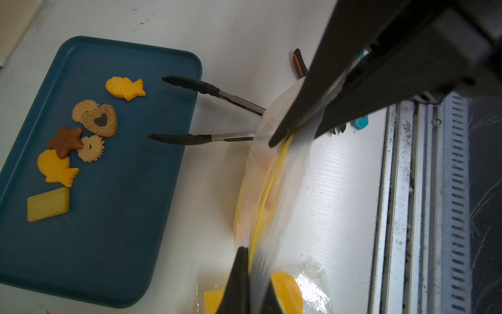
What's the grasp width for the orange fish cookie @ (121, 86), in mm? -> 35
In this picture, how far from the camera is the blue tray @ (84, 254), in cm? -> 25.0
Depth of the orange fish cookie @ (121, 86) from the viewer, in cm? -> 29.0
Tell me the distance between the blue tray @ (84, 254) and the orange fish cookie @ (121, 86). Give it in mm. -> 243
